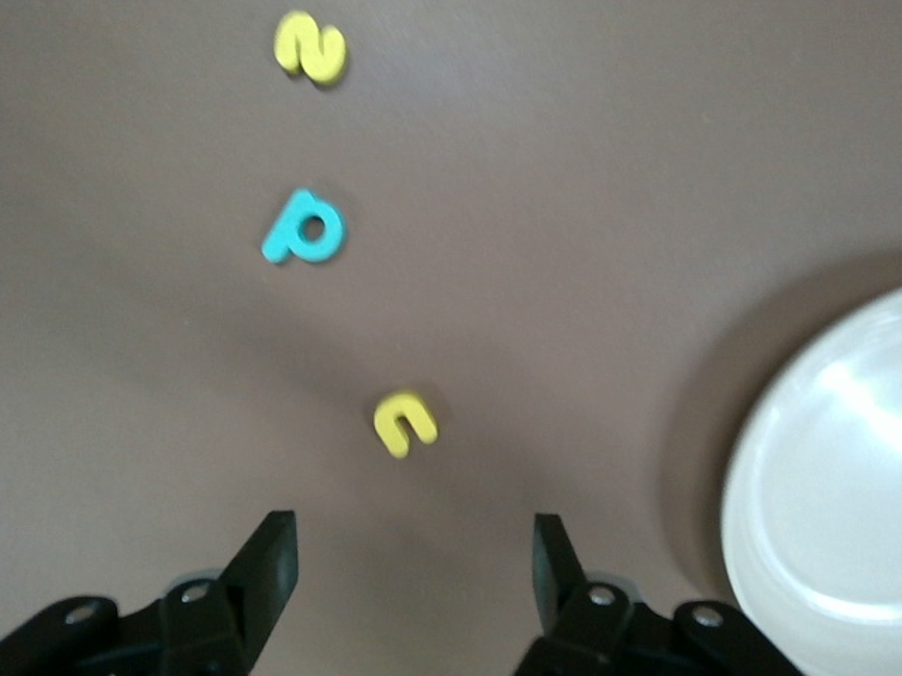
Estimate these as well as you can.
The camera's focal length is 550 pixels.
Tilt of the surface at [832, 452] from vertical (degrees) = 88
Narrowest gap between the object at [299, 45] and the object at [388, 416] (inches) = 5
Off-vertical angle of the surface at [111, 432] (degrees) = 90
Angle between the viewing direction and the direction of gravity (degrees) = 12
